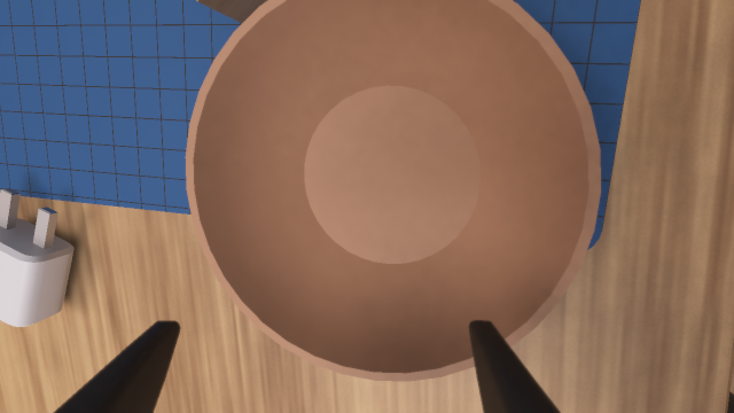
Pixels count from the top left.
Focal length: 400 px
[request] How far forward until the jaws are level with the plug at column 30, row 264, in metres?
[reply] Something like 0.074 metres.
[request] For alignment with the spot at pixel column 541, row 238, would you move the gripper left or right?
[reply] Should be right.
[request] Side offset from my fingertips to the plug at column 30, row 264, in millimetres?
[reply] It's 139 millimetres to the left.
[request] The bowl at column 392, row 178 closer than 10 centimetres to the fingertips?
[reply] yep
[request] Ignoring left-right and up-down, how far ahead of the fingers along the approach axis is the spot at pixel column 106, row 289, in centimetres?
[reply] About 8.7 centimetres.
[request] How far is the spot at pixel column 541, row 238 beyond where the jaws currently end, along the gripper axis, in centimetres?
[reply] The spot at pixel column 541, row 238 is 3.9 centimetres ahead.
